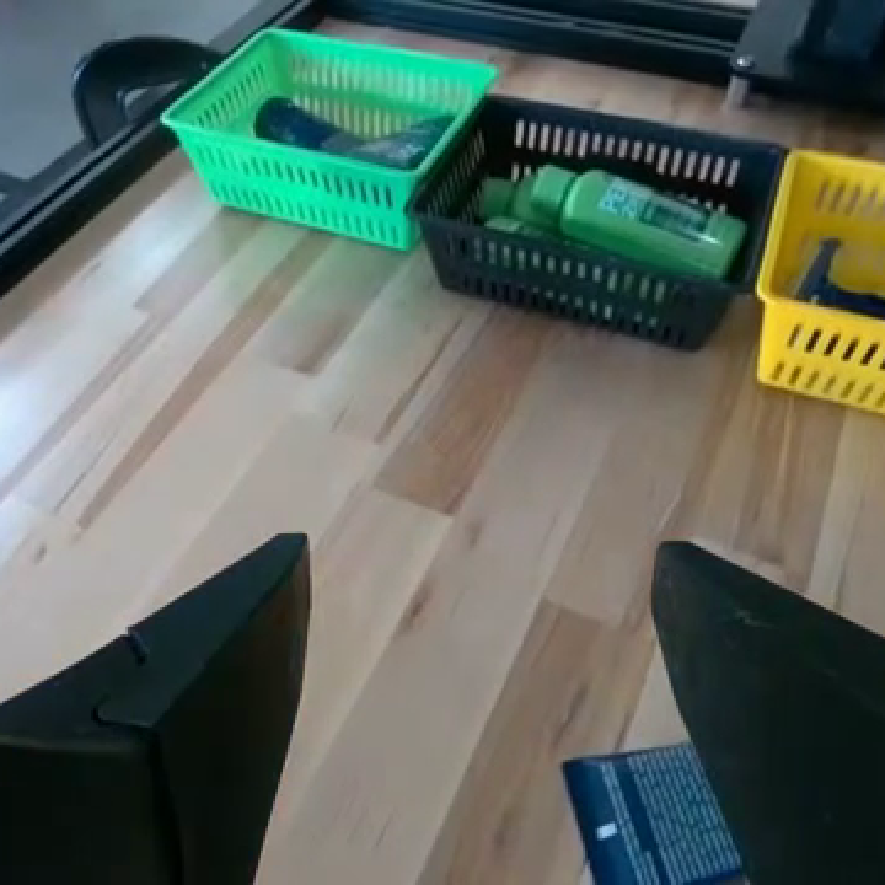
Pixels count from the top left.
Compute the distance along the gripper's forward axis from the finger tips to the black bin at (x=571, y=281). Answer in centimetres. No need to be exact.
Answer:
27cm forward.
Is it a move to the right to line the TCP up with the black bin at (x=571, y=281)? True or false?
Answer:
true
